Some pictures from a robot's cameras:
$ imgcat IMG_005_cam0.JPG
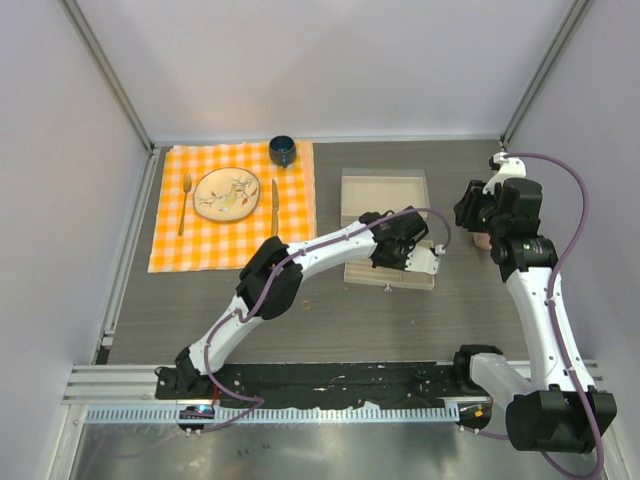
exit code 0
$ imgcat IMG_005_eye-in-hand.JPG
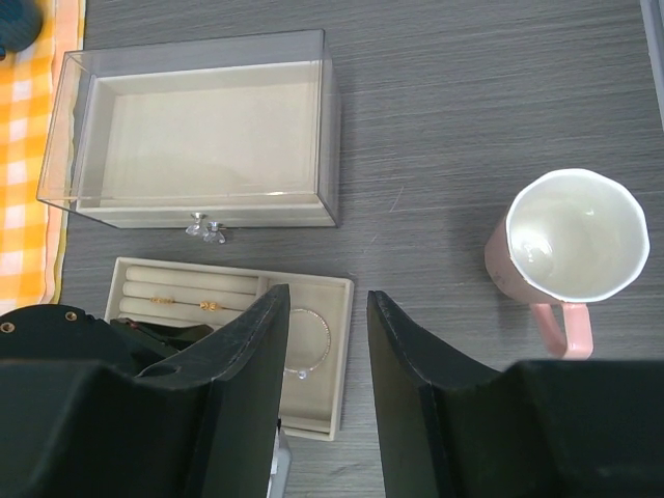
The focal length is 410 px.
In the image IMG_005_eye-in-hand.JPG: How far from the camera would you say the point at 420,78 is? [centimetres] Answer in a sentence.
The scene depth at the point at 420,78 is 40.4cm.

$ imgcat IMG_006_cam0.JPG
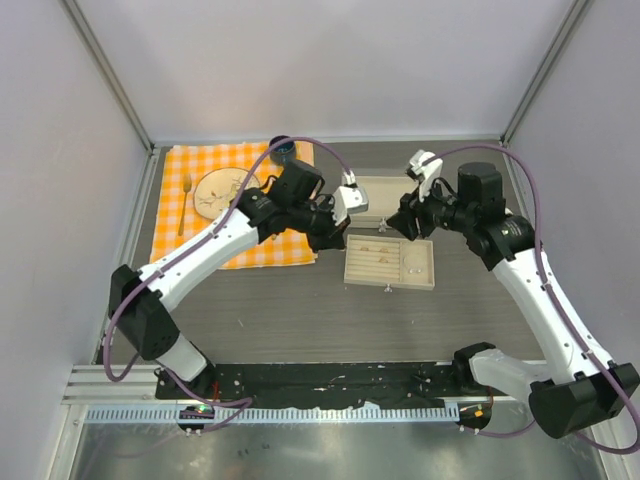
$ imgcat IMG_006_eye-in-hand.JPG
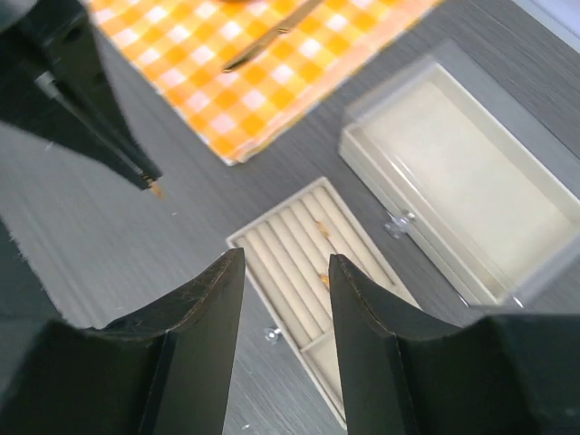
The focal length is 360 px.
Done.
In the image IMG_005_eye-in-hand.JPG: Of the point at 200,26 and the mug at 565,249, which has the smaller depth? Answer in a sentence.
Of the mug at 565,249 and the point at 200,26, the one nearer the lens is the mug at 565,249.

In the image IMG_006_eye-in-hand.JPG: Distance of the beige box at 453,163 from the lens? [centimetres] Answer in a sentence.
The range from the camera to the beige box at 453,163 is 38.4cm.

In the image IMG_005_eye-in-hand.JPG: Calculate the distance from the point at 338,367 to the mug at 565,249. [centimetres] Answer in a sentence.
Between the point at 338,367 and the mug at 565,249, the distance is 21.1cm.

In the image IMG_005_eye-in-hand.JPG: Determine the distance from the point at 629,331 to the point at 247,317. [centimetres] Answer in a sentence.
Measured point to point, the point at 629,331 and the point at 247,317 are 34.9cm apart.

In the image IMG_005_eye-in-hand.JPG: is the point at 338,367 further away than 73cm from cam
Nope.

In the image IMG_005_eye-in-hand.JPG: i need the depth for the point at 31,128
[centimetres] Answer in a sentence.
Relative to the camera, the point at 31,128 sits at a depth of 46.1cm.

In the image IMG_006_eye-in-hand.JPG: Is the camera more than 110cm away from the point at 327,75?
Nope.

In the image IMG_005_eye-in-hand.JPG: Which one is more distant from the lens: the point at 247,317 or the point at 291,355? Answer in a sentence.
Of the point at 247,317 and the point at 291,355, the more distant from the viewpoint is the point at 291,355.

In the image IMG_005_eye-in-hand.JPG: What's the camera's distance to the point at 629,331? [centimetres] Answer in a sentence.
The point at 629,331 is at a depth of 33.1cm.

